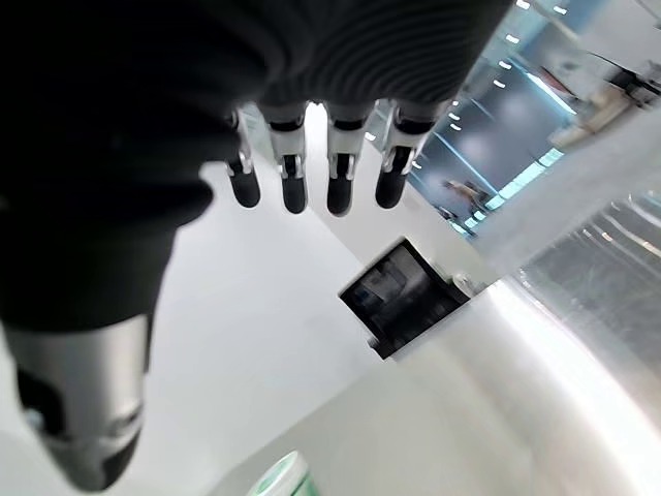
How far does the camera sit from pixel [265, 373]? roughly 94.7 centimeters
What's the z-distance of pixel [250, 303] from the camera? roughly 106.3 centimeters
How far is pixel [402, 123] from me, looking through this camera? roughly 12.8 centimeters
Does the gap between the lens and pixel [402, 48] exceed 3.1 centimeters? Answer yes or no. yes
